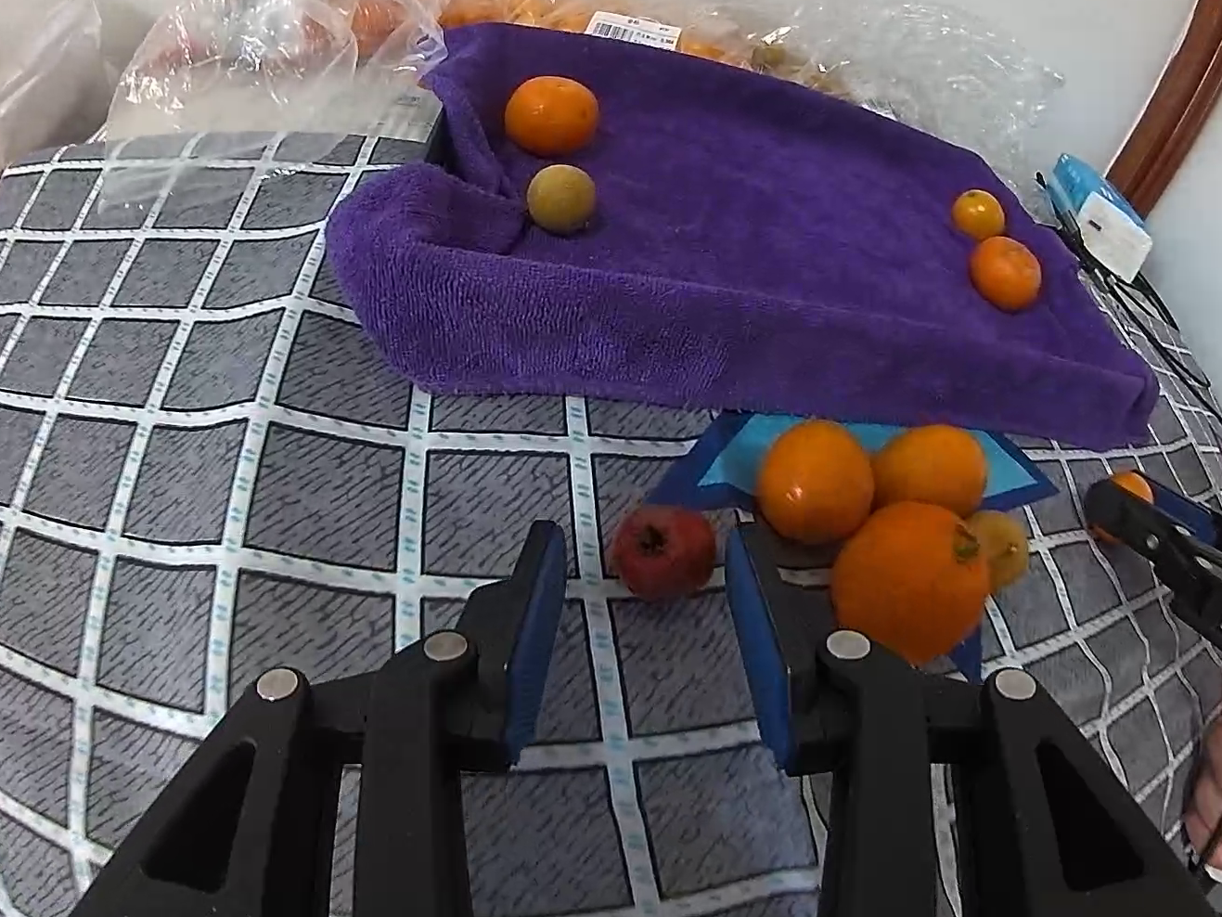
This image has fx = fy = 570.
Query: Would moving the bigger orange at (909, 580) leftward in the camera view bring it horizontally closer to the red fruit at (662, 554)?
A: yes B: no
Result: A
Query: Starting a slow upward pan at the bottom of the picture, which would a viewer see before the other: the small yellow-green fruit at (563, 194) or the bigger orange at (909, 580)?
A: the small yellow-green fruit B: the bigger orange
Result: B
Query: Which side of the red fruit at (662, 554) needs a block so the bigger orange at (909, 580) can't slide sideways into it, left or right, from the camera's view?
A: right B: left
Result: A
Query: If this photo were flipped upside down, would the small yellow-green fruit at (563, 194) appear below the red fruit at (662, 554)?
A: no B: yes
Result: B
Query: If they were matching objects, which would take up fewer pixels in this wrist-camera shot, the red fruit at (662, 554) or the small yellow-green fruit at (563, 194)?
A: the small yellow-green fruit B: the red fruit
Result: A
